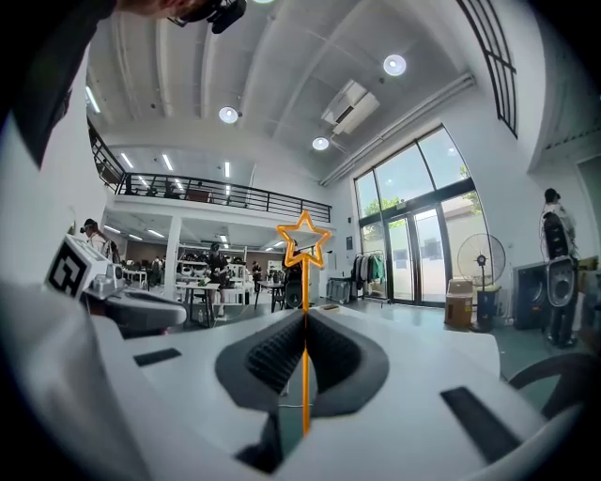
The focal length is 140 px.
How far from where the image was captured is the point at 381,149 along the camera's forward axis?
154.80 inches

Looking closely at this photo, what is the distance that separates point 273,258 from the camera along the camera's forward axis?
8121 mm

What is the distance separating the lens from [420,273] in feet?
10.101

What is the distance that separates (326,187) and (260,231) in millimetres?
3749

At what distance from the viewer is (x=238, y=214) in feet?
13.813

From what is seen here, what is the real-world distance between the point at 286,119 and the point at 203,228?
17.737 ft

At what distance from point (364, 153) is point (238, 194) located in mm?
4930

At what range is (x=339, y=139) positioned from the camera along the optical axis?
4.816 metres

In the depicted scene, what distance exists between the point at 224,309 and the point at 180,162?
731.3 cm

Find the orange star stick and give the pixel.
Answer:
(305, 283)

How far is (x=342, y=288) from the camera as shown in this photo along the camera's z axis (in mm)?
4485

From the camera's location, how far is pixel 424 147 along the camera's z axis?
2.926 metres

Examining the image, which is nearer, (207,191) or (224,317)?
(224,317)

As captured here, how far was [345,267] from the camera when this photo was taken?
5202 mm

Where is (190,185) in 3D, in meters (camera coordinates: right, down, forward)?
(-4.126, -1.926, 4.111)

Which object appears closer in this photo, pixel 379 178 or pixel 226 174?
pixel 379 178

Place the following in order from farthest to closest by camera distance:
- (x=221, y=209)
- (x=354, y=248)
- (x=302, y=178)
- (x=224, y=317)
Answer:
(x=302, y=178), (x=354, y=248), (x=221, y=209), (x=224, y=317)

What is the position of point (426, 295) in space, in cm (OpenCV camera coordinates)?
(311.6, 144.5, 282.8)
